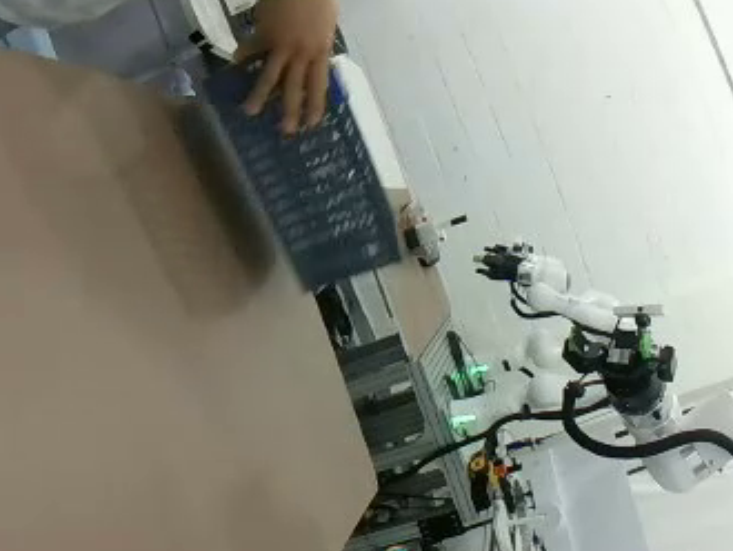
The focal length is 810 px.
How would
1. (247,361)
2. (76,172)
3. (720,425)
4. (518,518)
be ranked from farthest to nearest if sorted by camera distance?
(518,518) > (720,425) > (247,361) > (76,172)

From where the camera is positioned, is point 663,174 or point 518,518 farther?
point 663,174

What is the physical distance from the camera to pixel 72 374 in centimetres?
55.6

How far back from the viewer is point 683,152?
383.9 cm

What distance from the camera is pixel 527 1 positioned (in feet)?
12.766

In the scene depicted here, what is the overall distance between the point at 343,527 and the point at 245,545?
28.1cm

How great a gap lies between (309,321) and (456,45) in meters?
3.201

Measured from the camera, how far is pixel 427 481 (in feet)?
9.022

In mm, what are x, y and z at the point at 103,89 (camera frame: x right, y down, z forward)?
(-255, -187, 753)

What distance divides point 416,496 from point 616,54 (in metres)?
2.426

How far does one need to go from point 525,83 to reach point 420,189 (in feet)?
2.546

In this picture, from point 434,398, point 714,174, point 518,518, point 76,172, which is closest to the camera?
point 76,172

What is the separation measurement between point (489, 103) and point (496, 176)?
37.6 centimetres

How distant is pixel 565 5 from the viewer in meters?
3.850

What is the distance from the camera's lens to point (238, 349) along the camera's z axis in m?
0.863

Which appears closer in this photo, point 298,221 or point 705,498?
point 298,221

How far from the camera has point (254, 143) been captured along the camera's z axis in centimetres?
88.0

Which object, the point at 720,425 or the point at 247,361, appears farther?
the point at 720,425

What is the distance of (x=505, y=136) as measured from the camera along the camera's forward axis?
13.254ft

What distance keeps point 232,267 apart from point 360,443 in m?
0.378

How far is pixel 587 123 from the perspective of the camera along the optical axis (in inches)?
154.68

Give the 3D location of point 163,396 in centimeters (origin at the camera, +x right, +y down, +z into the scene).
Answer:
(-17.4, 10.3, 67.3)

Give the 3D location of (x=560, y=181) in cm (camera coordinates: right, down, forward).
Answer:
(98.5, -48.9, 401.4)
